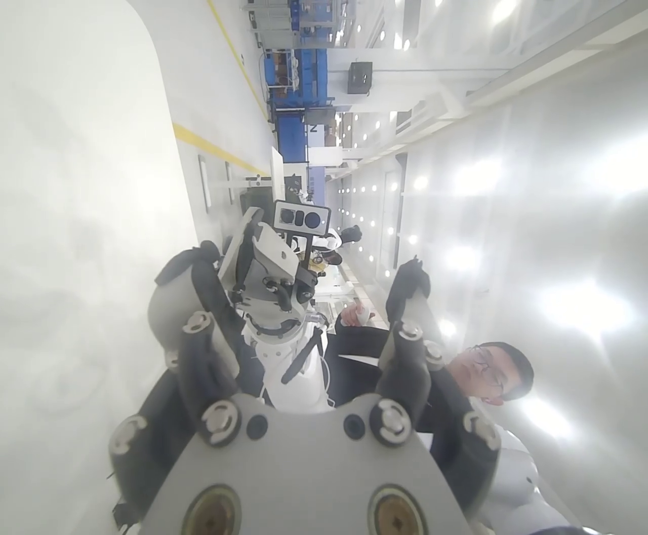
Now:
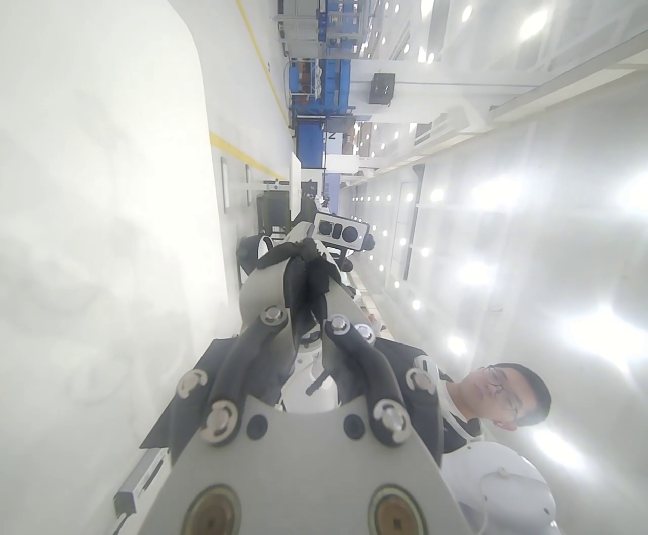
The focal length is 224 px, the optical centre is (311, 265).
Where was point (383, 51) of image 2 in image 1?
[359, 39]
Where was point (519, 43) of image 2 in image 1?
[491, 27]
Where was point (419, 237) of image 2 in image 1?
[406, 225]
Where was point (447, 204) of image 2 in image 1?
[431, 192]
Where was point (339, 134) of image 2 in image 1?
[320, 126]
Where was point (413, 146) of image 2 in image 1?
[395, 135]
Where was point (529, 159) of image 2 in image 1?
[506, 142]
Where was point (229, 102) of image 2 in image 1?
[203, 98]
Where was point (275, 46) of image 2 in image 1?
[247, 38]
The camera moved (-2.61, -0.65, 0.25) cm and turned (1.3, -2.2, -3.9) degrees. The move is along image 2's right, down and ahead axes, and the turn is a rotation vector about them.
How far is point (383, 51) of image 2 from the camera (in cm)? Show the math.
Match in image 1: (359, 39)
Lens distortion: small
Without the rotation = (359, 39) rotated by (-1.3, 2.2, 3.9) degrees = (382, 51)
Parallax in x = 382 - 383 = -1 px, too small to triangulate
Estimated depth ~ 483.1 cm
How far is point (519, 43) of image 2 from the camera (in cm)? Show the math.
Match in image 1: (491, 27)
Lens distortion: small
Without the rotation = (491, 27) rotated by (-1.3, 2.2, 3.9) degrees = (517, 43)
Parallax in x = 517 - 519 = -2 px, too small to triangulate
Estimated depth ~ 338.9 cm
